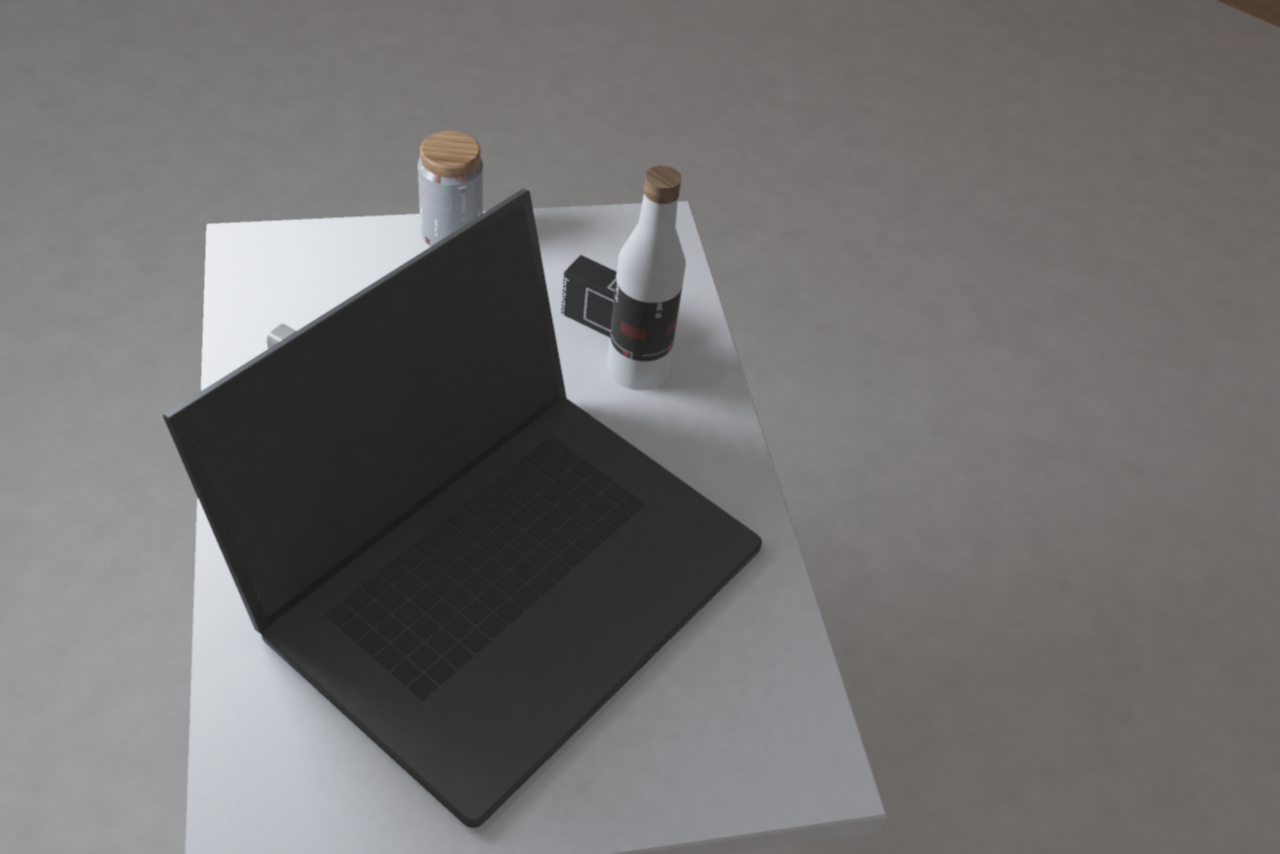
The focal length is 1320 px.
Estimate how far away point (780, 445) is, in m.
2.44
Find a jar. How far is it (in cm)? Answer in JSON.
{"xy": [449, 184], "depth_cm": 127.8}
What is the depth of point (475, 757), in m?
0.98
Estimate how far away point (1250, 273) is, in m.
2.90
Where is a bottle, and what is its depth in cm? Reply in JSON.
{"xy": [648, 288], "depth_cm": 115.1}
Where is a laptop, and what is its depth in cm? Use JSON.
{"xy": [449, 517], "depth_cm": 111.6}
